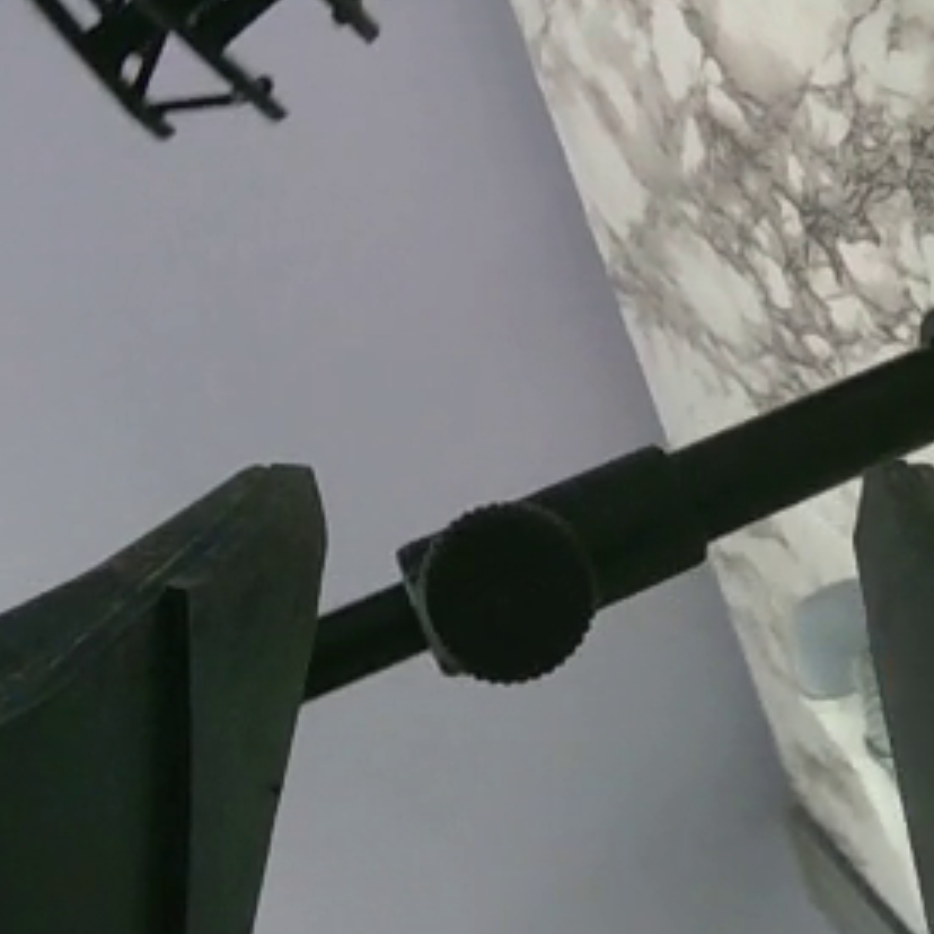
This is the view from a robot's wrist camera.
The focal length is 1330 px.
**How wide does the round knurled knob at pixel (x=505, y=587) measure? No need to be exact. Tell me briefly.**
It's about 2 cm across.

